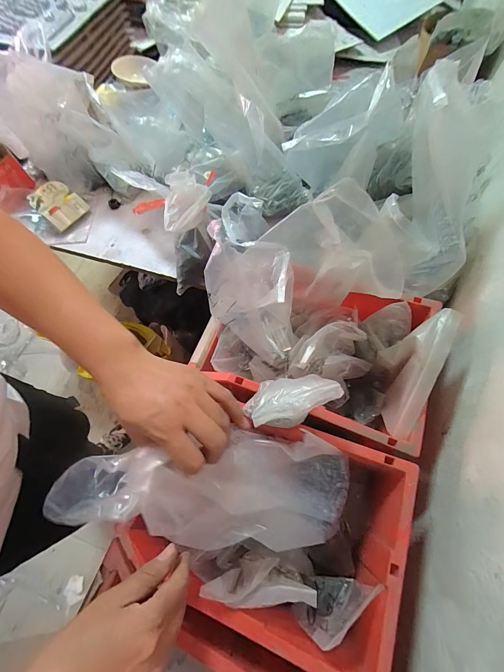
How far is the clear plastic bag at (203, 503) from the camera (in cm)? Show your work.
Endpoints: (50, 490), (347, 490)
True span ~ 31.2 cm
Span in pixels = 347 - 50 = 297 px
Focal length ~ 300 px
Depth = focal length * true span / span in pixels = 300 * 31.2 / 297 = 31.5 cm
